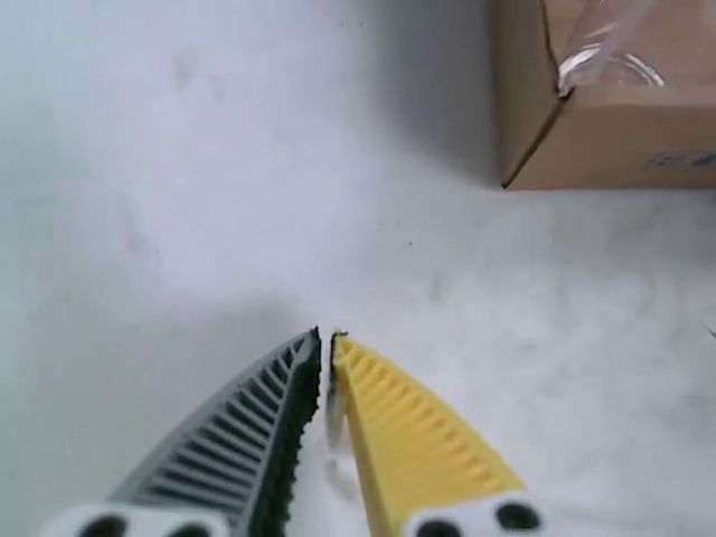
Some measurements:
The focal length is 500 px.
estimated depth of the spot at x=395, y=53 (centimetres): 16.8
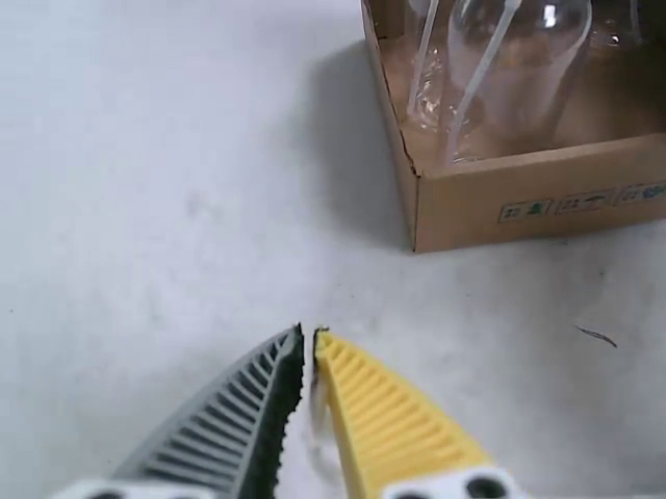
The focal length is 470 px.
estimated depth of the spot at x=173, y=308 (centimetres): 20.0
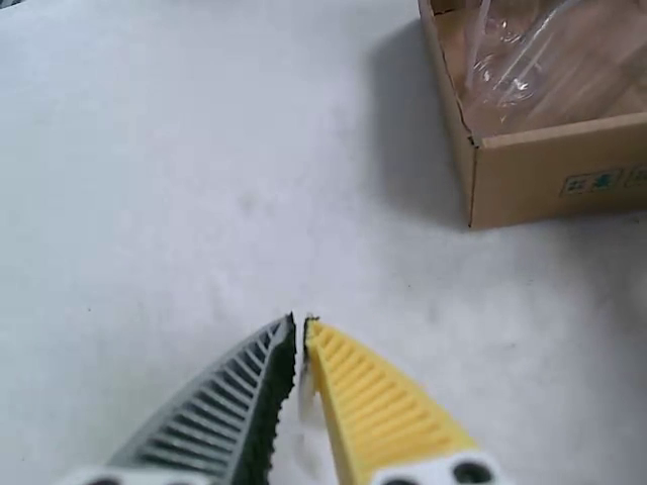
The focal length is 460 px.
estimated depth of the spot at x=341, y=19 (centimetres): 27.6
